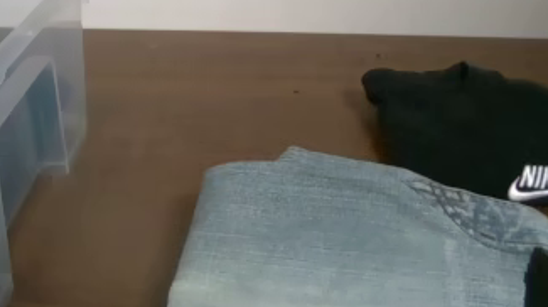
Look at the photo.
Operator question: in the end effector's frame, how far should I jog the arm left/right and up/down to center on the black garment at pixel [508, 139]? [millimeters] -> 201 right, then 121 down
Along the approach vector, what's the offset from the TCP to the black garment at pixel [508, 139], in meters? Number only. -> 0.265
